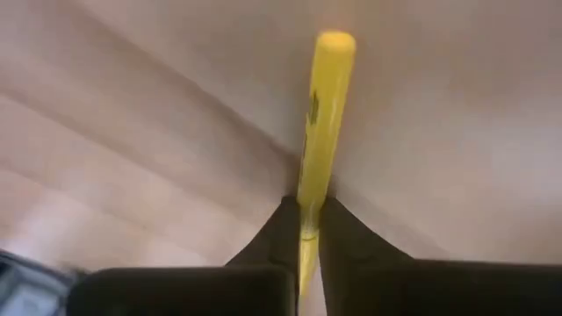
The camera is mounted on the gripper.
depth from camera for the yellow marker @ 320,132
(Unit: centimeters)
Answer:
7.7 centimeters
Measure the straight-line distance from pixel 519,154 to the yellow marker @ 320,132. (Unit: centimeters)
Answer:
5.6 centimeters
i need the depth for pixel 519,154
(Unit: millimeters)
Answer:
79 millimeters
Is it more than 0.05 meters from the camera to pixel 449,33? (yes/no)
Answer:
Yes
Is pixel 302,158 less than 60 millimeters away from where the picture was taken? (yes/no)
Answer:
No
